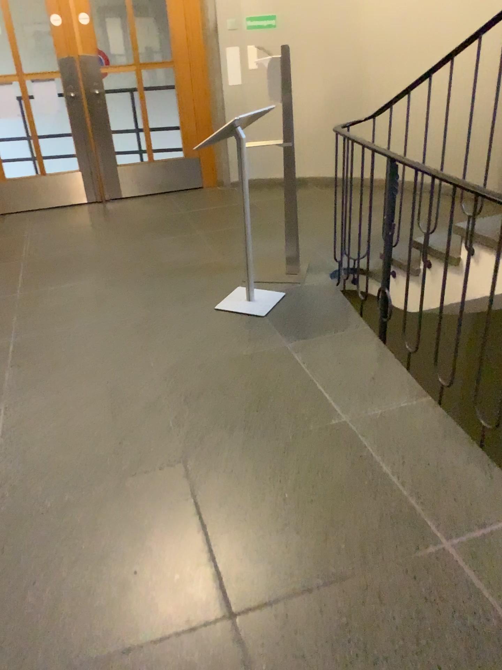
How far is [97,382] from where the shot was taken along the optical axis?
2641 millimetres

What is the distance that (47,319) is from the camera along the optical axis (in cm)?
329

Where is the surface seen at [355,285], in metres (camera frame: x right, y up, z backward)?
(0.66, 0.26, -3.46)

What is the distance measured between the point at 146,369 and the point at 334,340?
0.97 metres

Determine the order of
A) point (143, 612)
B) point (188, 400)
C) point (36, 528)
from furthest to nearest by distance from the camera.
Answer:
point (188, 400) > point (36, 528) > point (143, 612)

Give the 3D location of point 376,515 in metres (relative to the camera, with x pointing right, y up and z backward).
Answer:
(0.42, -0.62, -1.82)

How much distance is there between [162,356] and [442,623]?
178 cm

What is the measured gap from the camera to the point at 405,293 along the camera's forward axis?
3061 millimetres

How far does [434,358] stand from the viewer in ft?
7.86

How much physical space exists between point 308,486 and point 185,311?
1.58 meters

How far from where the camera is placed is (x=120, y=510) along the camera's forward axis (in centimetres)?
190

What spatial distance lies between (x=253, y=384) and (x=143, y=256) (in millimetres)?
1935

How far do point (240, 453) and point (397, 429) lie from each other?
2.08 ft

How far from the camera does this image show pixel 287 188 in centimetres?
344

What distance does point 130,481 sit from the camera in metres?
2.03

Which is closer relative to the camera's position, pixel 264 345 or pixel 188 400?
pixel 188 400

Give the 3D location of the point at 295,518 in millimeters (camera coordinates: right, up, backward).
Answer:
(151, -631, -1834)

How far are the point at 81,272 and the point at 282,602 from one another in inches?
115

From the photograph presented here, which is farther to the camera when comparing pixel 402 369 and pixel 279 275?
pixel 279 275

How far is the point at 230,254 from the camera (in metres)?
4.07

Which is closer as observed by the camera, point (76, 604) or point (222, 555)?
point (76, 604)

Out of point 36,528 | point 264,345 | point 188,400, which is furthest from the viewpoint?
point 264,345

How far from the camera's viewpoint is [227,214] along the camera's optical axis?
490 cm
